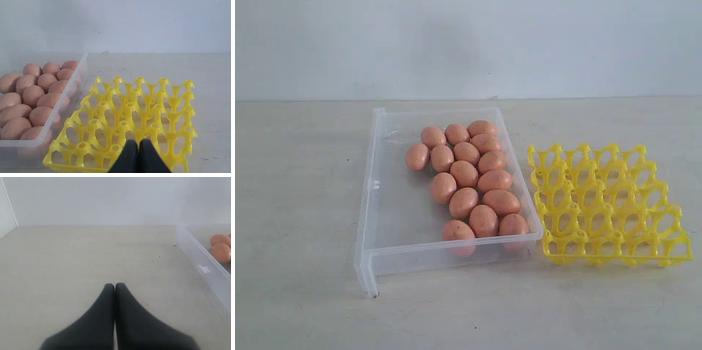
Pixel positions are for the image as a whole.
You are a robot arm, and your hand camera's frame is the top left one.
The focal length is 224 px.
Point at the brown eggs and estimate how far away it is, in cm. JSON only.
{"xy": [33, 95], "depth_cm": 43.2}
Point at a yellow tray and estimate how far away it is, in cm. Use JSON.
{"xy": [132, 114], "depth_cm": 43.8}
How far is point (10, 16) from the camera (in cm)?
67.0
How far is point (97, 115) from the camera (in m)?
0.40
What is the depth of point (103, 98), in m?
0.43
